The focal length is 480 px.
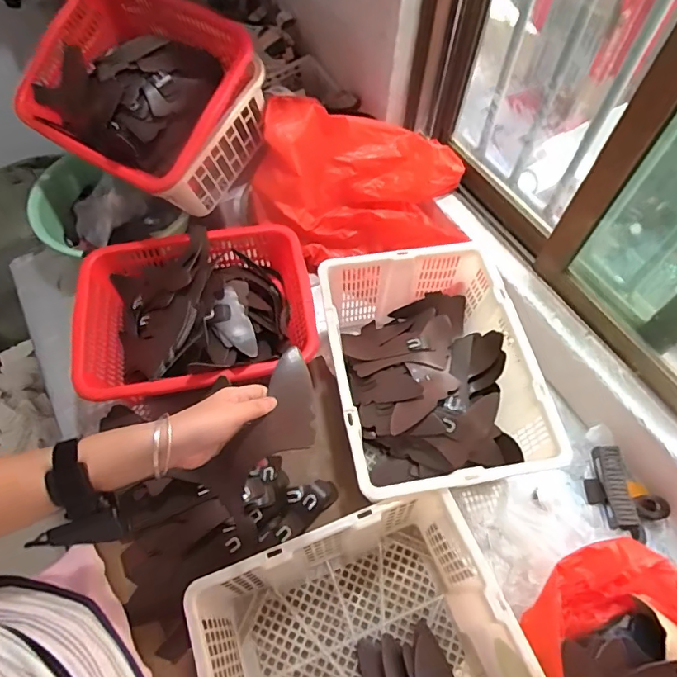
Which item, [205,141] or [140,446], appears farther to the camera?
[205,141]

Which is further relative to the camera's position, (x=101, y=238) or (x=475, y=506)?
(x=101, y=238)

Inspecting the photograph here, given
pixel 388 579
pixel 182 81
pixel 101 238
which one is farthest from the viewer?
pixel 101 238

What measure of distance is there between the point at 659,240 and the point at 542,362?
0.863 ft

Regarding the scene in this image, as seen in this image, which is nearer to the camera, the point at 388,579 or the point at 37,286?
the point at 388,579

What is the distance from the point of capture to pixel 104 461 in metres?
0.44

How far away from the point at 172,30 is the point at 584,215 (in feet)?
2.60

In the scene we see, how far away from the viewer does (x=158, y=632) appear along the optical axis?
0.68 m

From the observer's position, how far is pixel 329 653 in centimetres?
66.4

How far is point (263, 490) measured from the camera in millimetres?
745

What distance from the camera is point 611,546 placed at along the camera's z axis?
62.2 cm

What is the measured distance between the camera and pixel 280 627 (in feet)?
2.23

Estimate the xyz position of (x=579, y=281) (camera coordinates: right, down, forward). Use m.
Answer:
(0.404, -0.096, 0.802)

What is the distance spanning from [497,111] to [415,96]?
0.17m

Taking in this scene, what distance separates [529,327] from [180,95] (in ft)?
2.39

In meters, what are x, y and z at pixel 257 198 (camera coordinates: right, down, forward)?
(-0.162, -0.278, 0.954)

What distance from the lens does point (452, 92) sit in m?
0.92

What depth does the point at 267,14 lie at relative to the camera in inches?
47.01

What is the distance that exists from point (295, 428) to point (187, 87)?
0.66 metres

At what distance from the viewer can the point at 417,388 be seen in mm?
766

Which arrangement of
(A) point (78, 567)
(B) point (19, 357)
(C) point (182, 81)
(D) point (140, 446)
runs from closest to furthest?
(D) point (140, 446) < (A) point (78, 567) < (C) point (182, 81) < (B) point (19, 357)

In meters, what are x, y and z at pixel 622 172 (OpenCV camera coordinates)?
(0.381, -0.224, 0.645)

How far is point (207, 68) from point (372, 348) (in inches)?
22.49
